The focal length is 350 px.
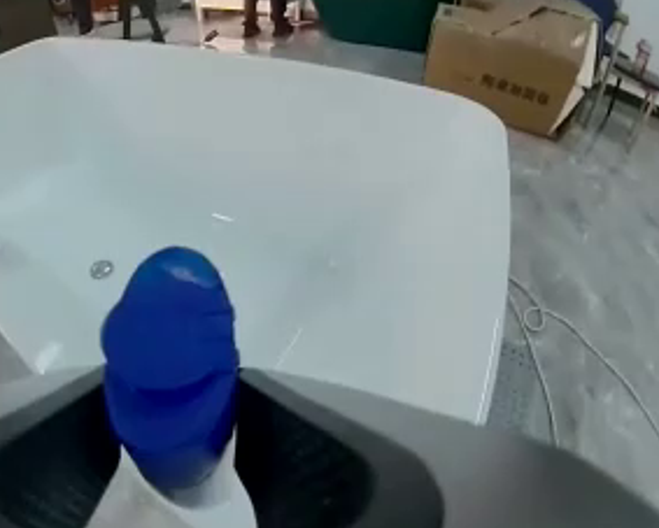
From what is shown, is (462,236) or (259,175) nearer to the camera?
(462,236)

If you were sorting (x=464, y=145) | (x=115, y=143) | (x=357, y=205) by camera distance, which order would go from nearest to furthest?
(x=464, y=145)
(x=357, y=205)
(x=115, y=143)

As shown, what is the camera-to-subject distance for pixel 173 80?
30.45 inches

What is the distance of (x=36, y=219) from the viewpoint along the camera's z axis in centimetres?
83.1

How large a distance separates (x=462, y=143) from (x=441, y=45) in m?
1.426

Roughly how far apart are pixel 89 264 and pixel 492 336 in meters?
0.902

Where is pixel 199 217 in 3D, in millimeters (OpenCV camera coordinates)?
(-365, -129, 954)

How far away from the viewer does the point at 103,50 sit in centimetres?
78.4

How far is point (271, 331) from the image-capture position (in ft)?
2.533

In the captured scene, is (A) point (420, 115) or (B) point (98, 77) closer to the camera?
(A) point (420, 115)

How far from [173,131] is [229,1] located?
298.5 cm

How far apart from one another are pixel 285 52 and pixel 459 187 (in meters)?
2.437

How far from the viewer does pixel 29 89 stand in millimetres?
773

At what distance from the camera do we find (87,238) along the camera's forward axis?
843mm

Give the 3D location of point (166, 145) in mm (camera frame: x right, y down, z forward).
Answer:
(-449, -339, 886)

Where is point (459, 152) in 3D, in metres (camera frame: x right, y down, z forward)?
(0.230, -0.180, 0.615)

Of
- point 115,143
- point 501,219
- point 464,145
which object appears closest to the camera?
point 501,219

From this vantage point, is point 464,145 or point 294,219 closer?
point 464,145

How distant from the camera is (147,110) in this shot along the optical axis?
2.747ft

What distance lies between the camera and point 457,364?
36.0 cm

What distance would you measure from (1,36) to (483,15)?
2.705 meters

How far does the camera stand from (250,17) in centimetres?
250.9

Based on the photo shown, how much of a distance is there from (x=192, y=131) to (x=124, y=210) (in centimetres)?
34.3
